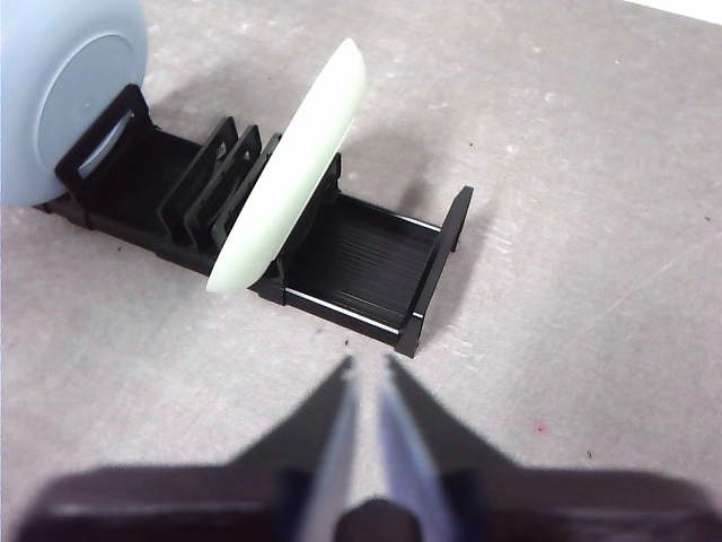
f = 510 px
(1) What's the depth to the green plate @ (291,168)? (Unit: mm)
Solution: The camera sees the green plate @ (291,168) at a depth of 270 millimetres.
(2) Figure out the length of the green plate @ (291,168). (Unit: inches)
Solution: The object referred to as the green plate @ (291,168) is roughly 6.6 inches long.
